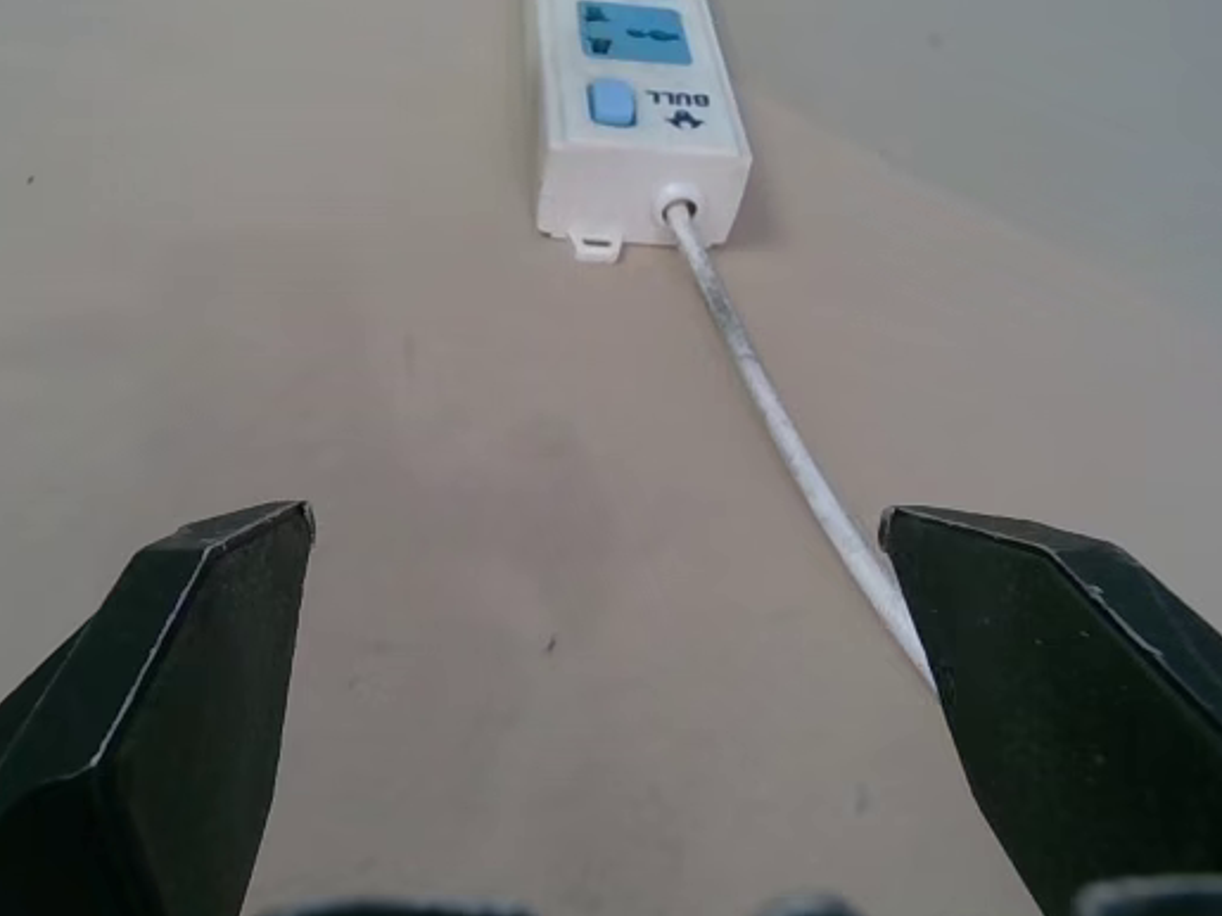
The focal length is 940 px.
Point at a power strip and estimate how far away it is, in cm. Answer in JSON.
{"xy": [641, 131], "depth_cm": 26.3}
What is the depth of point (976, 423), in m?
0.26
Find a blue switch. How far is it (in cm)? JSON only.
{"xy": [611, 96], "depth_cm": 26.8}
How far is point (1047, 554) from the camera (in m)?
0.07
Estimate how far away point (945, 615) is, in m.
0.09
